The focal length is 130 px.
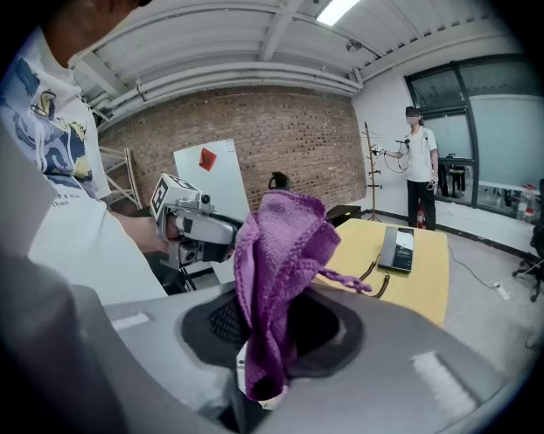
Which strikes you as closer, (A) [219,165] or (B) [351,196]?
(A) [219,165]

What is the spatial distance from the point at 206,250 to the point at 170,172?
5.923 ft

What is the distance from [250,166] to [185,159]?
0.911 metres

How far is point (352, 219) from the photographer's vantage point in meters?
0.838

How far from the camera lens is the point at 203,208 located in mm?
205

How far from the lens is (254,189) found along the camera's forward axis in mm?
1795

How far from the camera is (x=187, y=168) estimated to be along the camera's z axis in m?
0.948

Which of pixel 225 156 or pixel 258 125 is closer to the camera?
pixel 225 156

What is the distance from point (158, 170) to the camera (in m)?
1.345

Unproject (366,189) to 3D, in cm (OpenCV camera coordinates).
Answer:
(206.8, -59.9, 252.1)

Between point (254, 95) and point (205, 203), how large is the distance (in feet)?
6.992

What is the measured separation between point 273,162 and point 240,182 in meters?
0.855

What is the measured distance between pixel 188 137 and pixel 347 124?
107.64 inches

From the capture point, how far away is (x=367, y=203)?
8.450 ft

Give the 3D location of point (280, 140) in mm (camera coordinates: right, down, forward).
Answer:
(118, -1111, 1749)

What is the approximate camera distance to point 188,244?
181mm

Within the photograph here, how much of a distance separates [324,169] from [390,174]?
52.08 inches

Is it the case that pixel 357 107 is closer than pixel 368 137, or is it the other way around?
pixel 368 137

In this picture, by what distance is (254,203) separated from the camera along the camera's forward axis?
6.029 feet

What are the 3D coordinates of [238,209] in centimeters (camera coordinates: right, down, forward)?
(-30.5, -7.1, 117.6)

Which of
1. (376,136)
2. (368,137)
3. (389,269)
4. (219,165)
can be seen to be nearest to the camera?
(389,269)

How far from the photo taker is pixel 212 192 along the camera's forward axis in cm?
106.5

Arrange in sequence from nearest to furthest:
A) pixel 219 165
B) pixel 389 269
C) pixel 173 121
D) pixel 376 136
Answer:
pixel 389 269, pixel 219 165, pixel 173 121, pixel 376 136
